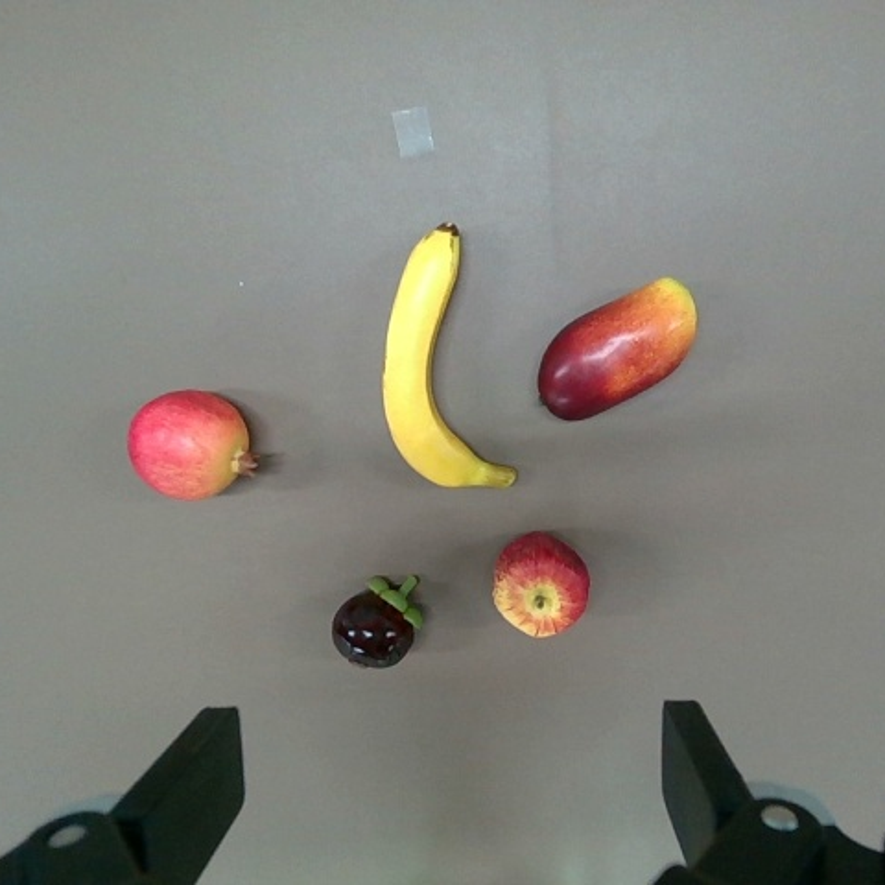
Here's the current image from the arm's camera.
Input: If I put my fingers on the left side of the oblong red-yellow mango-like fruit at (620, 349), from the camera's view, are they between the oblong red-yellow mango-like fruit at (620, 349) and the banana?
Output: yes
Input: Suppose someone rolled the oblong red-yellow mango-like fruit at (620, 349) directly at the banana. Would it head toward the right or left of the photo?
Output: left
